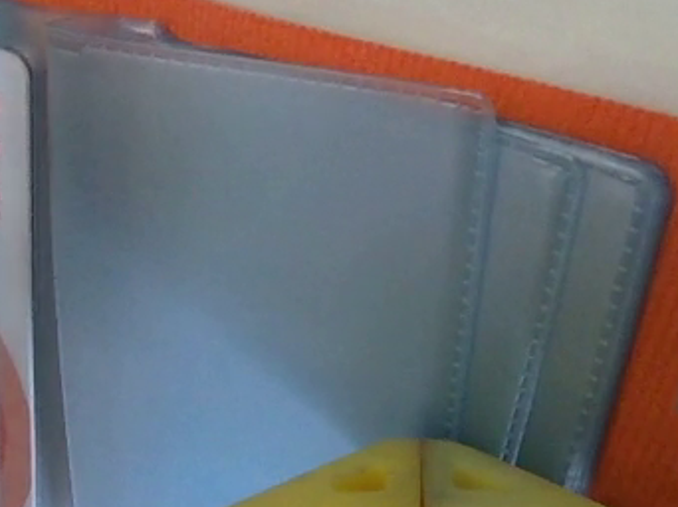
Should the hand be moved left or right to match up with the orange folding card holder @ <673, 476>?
Right
